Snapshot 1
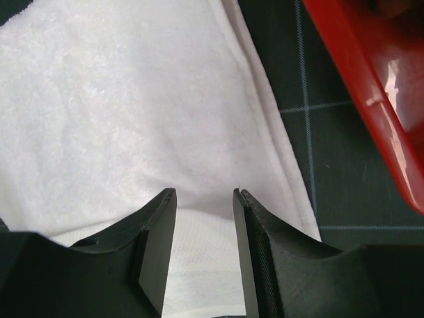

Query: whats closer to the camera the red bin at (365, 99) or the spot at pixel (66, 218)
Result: the red bin at (365, 99)
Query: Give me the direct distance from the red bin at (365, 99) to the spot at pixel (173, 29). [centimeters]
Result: 16.5 centimeters
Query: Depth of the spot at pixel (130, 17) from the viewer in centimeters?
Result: 23.5 centimeters
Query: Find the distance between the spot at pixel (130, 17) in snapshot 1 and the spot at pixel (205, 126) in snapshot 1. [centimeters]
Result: 11.5 centimeters
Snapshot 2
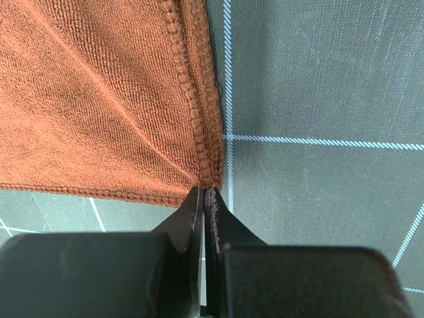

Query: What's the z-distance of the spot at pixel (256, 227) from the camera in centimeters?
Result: 17.9 centimeters
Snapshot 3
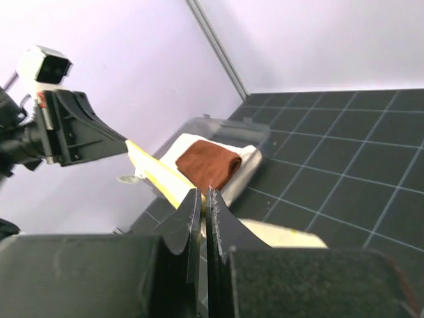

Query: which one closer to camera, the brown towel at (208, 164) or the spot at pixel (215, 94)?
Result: the brown towel at (208, 164)
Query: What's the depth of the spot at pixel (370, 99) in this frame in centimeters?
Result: 72.1 centimeters
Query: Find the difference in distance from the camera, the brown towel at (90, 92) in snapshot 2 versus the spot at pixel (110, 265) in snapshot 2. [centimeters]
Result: 11.3 centimeters
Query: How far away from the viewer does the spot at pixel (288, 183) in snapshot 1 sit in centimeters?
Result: 24.4 centimeters
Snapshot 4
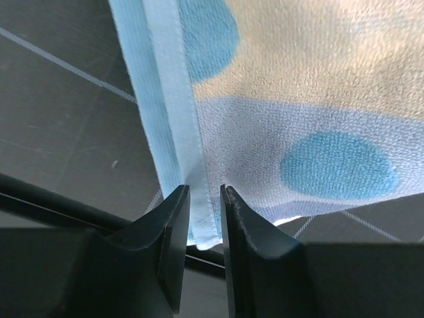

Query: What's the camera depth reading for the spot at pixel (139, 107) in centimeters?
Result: 14.3 centimeters
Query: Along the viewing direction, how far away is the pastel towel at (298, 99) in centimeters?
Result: 11.8 centimeters
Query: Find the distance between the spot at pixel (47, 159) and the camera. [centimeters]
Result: 14.7 centimeters
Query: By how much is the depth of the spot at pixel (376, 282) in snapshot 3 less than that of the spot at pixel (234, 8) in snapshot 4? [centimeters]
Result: 7.7 centimeters
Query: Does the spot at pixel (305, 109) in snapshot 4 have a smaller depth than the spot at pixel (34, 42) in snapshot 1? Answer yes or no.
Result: yes
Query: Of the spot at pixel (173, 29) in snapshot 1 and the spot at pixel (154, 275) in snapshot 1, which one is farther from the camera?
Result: the spot at pixel (173, 29) in snapshot 1
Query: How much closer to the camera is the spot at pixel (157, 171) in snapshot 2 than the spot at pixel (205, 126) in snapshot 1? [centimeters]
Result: 8.1 centimeters
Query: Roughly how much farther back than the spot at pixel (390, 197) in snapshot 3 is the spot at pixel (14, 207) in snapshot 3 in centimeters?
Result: 24.6 centimeters
